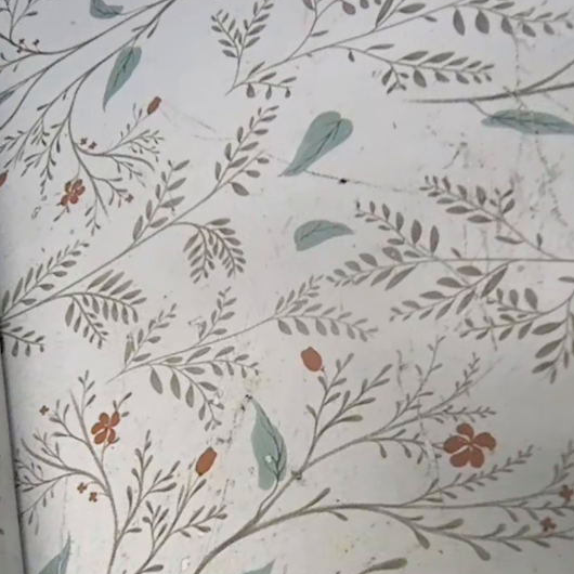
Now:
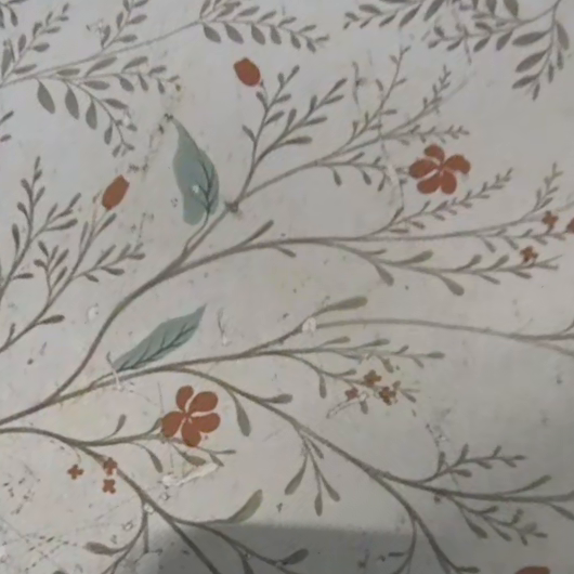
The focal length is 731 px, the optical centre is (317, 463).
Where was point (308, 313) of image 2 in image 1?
[357, 572]
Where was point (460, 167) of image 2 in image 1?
[487, 443]
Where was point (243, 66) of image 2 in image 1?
[308, 354]
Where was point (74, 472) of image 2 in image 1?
out of view
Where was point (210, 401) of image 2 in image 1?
out of view
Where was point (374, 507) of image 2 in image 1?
out of view
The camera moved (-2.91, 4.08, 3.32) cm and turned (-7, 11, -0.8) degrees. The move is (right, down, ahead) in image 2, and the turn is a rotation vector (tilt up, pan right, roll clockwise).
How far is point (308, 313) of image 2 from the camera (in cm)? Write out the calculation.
In image 1: (357, 572)
Lens distortion: small, but non-square pixels can throw off triangulation
Estimated depth ~ 19.4 cm
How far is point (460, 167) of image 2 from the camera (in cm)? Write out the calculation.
In image 1: (487, 443)
Lens distortion: small, but non-square pixels can throw off triangulation
Estimated depth ~ 19.4 cm
